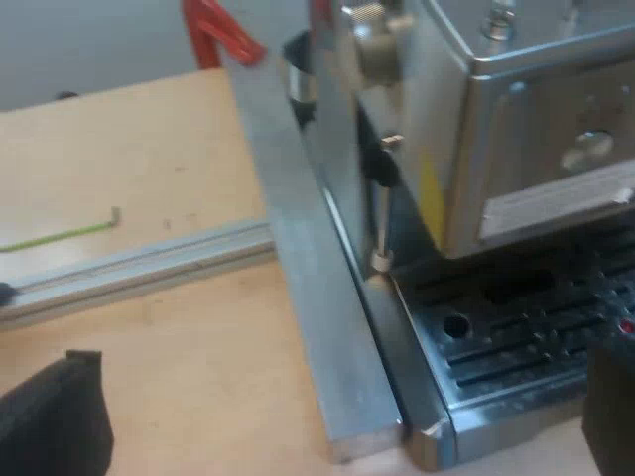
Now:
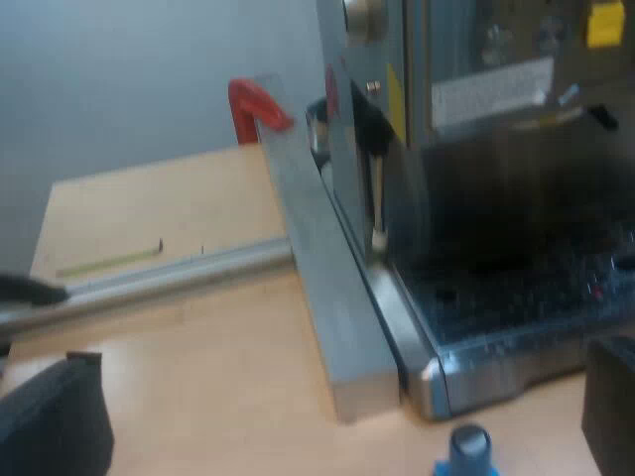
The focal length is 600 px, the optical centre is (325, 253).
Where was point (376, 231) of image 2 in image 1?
[378, 255]
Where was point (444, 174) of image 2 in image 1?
hidden
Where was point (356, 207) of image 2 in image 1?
[354, 218]
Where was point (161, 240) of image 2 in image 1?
[115, 210]
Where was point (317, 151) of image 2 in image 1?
[297, 99]
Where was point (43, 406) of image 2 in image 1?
on the gripper
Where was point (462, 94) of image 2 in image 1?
[526, 203]
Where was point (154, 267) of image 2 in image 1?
[111, 258]
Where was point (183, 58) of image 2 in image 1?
out of view
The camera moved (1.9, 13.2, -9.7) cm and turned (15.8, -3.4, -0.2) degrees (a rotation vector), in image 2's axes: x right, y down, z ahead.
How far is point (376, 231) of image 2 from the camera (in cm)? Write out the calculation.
In image 1: (378, 255)
Lens distortion: small
With the camera's turn undone = (378, 255) rotated by (-15.8, 3.4, 0.2) degrees = (417, 426)
Shift in y = 426 − 231 = 195 px
Pixels from centre = 426 − 253 = 173 px
Depth = (focal length × move down − pixels from centre × move ahead) ÷ shift = (600 × 13.2 − 173 × (-9.7)) ÷ 195 = (7920 − (-1678.1)) ÷ 195 = 9598.1 ÷ 195 = 49.2 cm
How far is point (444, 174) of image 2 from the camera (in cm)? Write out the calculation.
In image 1: hidden, so can't triangulate
Depth by eye ≈ 48.8 cm
